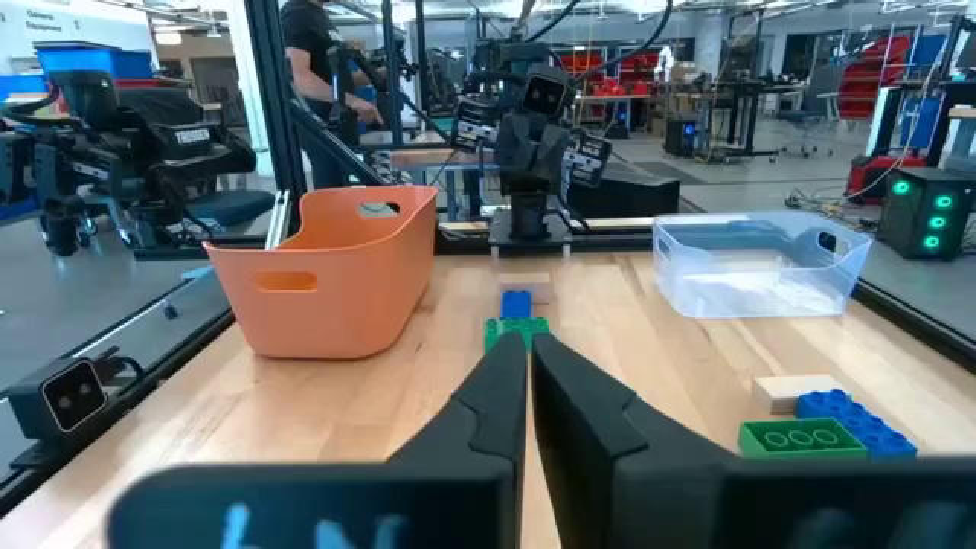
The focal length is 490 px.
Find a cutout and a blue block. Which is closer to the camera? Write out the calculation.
Cutout: pixel (285, 281), depth ≈ 45.5 cm
Blue block: pixel (818, 404), depth ≈ 34.2 cm
Depths: 34.2 < 45.5
Closer to the camera: blue block
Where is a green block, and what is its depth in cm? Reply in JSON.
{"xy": [798, 439], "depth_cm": 31.4}
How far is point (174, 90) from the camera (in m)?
2.456
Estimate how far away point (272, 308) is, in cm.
44.8
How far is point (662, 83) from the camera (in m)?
5.185
